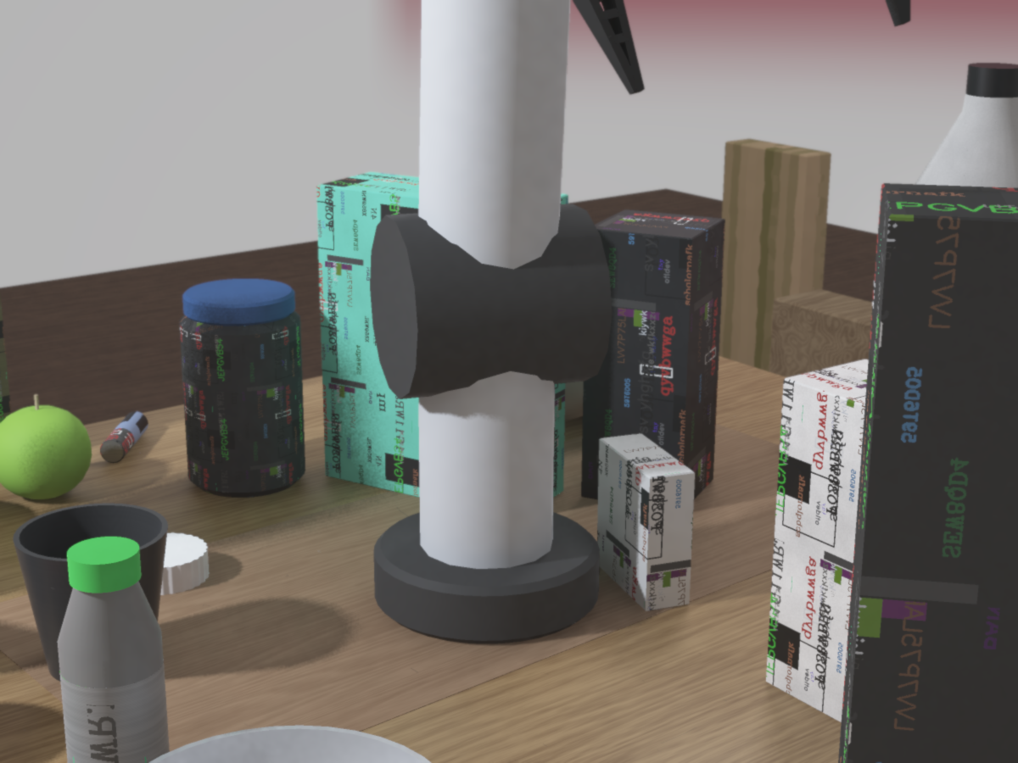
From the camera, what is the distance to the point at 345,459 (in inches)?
44.66

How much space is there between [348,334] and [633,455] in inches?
9.96

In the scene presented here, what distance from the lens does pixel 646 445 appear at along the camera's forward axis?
965 mm

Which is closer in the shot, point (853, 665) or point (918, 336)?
point (918, 336)

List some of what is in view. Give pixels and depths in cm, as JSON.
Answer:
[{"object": "jar", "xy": [243, 387], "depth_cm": 107.9}, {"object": "box", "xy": [645, 520], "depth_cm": 92.5}]

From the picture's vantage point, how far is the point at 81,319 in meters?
5.099

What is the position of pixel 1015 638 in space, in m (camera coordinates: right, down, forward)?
(0.177, 0.090, 0.562)

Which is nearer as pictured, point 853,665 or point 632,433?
point 853,665

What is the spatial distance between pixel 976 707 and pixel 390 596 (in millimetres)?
415

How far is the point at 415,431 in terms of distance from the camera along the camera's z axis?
109.6cm

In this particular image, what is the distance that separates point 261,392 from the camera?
3.557 ft

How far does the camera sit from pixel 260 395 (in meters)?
1.085

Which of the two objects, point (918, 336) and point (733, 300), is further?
point (733, 300)

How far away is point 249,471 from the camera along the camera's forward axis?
1098 mm

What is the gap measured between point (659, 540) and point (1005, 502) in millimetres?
391

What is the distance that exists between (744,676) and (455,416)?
21.0 centimetres

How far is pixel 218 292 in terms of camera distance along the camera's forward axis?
43.24 inches

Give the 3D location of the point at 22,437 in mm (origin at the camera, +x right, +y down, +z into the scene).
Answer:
(-324, 38, 1072)
